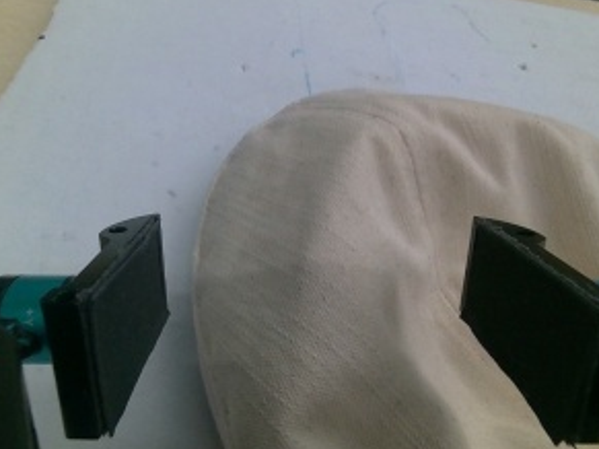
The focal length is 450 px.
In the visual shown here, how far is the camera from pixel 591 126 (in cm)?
26.7

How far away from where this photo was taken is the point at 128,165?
0.17 metres

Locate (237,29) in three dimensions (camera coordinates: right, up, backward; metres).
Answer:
(-0.035, 0.108, -0.246)

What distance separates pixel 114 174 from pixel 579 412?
15.9 centimetres

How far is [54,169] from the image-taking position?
0.16 m

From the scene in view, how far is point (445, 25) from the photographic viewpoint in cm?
30.2

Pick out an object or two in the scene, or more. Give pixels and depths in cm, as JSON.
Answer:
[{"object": "cap", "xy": [371, 285], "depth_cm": 10.3}]

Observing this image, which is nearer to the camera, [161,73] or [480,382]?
[480,382]

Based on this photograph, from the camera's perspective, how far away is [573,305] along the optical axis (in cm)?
7.5

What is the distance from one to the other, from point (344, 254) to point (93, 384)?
5.9cm

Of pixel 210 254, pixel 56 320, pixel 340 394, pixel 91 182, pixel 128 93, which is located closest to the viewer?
pixel 56 320

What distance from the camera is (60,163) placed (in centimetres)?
16.7

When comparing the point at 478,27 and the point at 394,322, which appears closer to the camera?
the point at 394,322

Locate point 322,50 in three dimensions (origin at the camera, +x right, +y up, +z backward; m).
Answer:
(0.012, 0.098, -0.251)

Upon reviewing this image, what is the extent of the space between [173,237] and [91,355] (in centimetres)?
9.5

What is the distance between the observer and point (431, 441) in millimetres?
93

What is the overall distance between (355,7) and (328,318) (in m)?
0.25

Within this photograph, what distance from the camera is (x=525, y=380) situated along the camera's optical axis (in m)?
0.09
